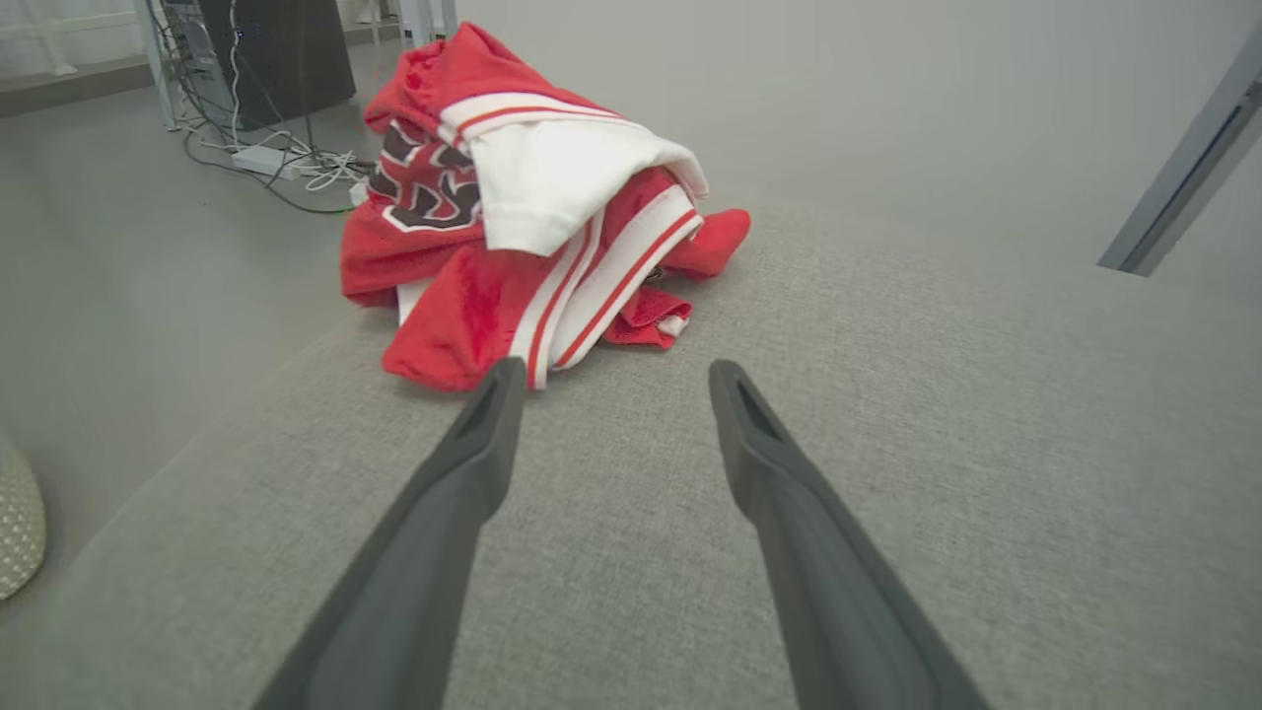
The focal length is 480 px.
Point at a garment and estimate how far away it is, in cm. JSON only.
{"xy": [524, 294], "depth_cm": 20.2}
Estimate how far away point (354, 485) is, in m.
0.185
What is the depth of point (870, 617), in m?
0.057
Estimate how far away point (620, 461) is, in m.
0.191
